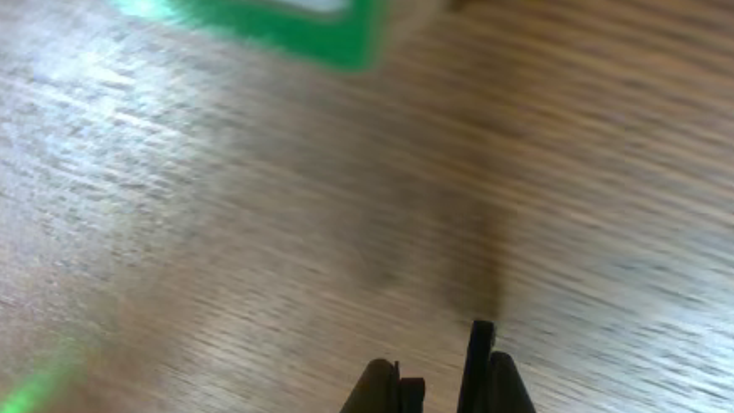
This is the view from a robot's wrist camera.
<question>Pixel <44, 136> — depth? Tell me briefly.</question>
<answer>Roughly 11.8 cm.</answer>
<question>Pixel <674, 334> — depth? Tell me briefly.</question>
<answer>Roughly 8.8 cm.</answer>
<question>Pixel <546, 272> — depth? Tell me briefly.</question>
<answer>Roughly 9.1 cm.</answer>
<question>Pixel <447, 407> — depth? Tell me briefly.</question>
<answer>Roughly 11.6 cm.</answer>
